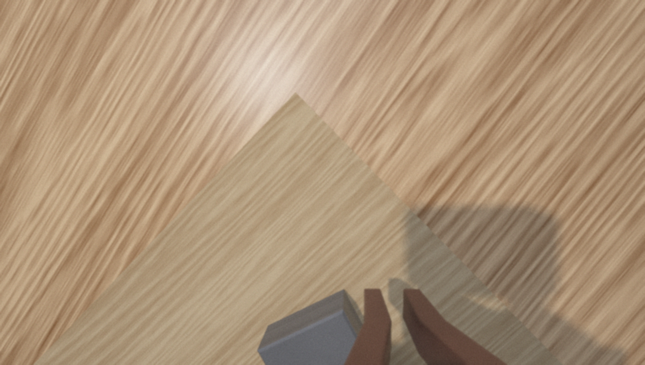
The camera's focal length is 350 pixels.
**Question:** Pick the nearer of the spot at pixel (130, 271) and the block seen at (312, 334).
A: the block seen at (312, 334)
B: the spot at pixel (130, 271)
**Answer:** A

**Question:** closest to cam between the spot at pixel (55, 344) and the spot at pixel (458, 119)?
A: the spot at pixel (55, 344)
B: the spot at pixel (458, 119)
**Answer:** B

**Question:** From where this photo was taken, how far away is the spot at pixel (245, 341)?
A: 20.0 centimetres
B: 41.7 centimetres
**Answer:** A

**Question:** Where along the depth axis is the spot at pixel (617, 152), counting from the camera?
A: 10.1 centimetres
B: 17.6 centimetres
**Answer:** B

